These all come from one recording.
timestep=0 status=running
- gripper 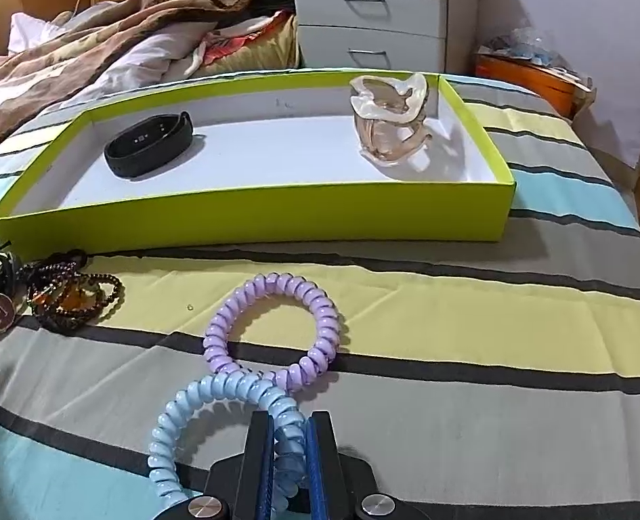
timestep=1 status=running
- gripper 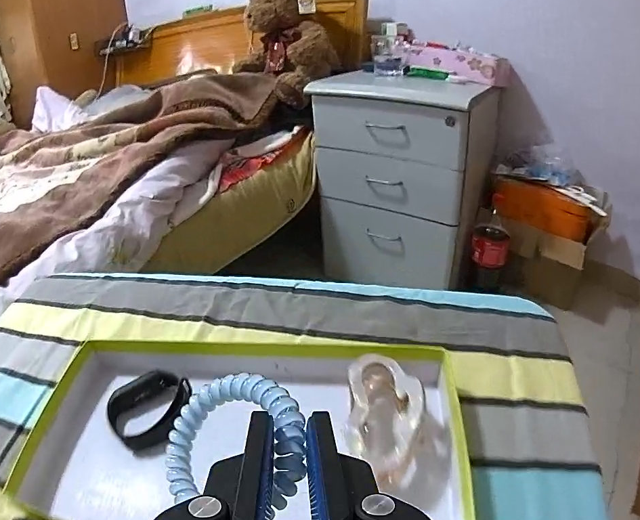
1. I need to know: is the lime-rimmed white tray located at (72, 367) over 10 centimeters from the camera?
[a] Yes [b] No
[a] Yes
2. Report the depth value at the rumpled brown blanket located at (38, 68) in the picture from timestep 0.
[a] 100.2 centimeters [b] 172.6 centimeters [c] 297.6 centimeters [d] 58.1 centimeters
[a] 100.2 centimeters
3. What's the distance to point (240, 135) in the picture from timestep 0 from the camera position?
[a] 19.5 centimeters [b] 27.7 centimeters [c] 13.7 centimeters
[b] 27.7 centimeters
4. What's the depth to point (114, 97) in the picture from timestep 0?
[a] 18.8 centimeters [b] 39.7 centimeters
[b] 39.7 centimeters
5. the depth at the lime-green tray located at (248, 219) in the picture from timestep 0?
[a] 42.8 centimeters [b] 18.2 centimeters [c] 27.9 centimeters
[b] 18.2 centimeters
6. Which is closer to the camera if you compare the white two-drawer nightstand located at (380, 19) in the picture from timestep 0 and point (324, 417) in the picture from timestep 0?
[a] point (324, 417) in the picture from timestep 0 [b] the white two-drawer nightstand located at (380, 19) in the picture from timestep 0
[a] point (324, 417) in the picture from timestep 0
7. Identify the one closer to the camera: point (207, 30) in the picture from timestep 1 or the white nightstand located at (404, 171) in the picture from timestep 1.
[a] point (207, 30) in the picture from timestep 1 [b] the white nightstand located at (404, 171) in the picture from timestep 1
[b] the white nightstand located at (404, 171) in the picture from timestep 1
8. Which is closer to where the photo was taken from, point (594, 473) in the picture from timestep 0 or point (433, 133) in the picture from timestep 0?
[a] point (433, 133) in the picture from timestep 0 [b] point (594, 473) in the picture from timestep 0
[b] point (594, 473) in the picture from timestep 0
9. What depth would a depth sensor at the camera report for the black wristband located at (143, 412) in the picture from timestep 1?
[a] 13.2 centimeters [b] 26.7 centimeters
[b] 26.7 centimeters
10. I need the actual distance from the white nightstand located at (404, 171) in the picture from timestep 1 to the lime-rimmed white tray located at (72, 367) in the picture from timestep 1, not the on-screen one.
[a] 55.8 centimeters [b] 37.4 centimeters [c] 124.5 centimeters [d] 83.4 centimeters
[d] 83.4 centimeters
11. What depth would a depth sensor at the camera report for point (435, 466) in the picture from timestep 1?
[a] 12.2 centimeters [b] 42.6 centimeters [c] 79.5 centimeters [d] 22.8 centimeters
[d] 22.8 centimeters
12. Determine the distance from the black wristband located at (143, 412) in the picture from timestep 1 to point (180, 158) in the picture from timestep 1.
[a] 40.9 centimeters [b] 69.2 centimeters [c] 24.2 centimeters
[b] 69.2 centimeters
